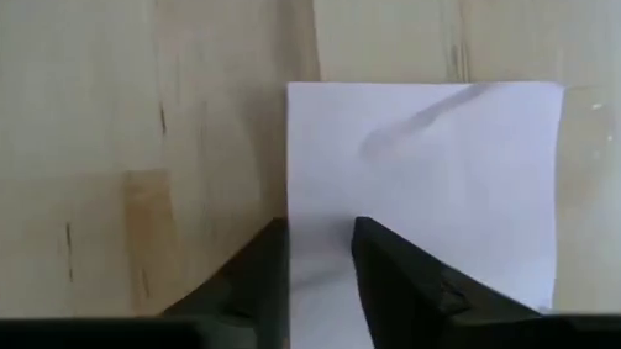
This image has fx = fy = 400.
* **point (482, 1) camera depth:** 3.8 in.
* **range to point (598, 141):** 4.1 in.
* **point (337, 337) depth value:** 4.0 in.
* **camera depth of point (468, 238):** 4.0 in.
* **more distant: point (22, 188) or point (356, 302):** Point (356, 302).
